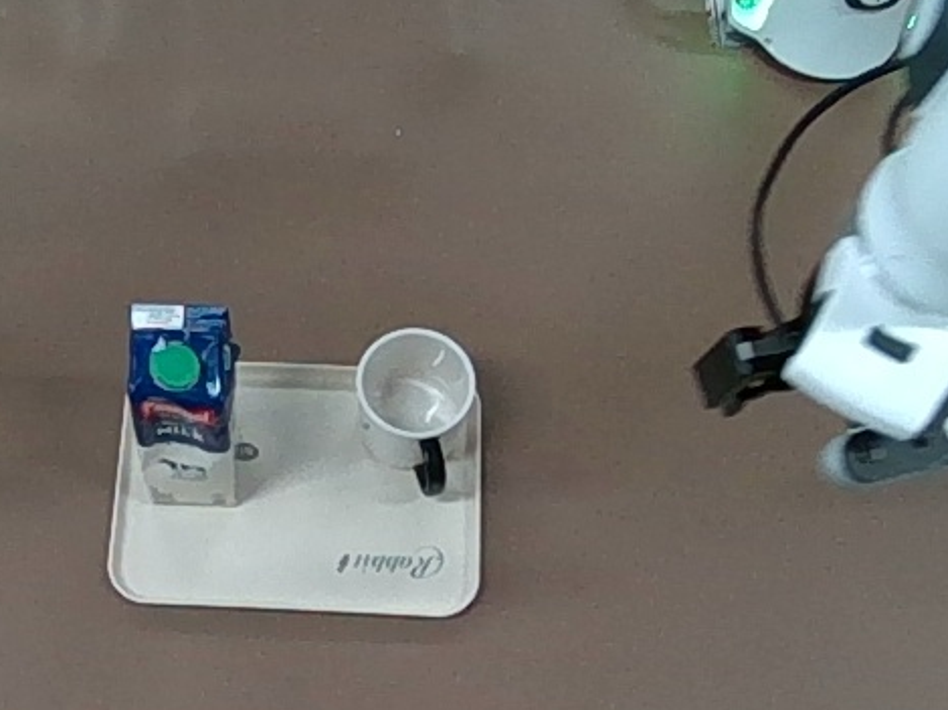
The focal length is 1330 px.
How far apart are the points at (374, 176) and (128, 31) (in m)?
0.285
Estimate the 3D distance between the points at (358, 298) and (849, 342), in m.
0.641
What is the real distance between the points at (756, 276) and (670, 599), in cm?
31.7
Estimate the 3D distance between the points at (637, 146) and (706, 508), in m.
0.358
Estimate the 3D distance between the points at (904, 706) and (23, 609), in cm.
71.3
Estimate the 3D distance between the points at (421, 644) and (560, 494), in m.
0.177
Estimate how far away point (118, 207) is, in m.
1.233
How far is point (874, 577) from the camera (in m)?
1.092
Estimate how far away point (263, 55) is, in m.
1.279
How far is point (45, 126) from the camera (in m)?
1.265
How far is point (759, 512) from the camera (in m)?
1.117
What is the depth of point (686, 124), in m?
1.257
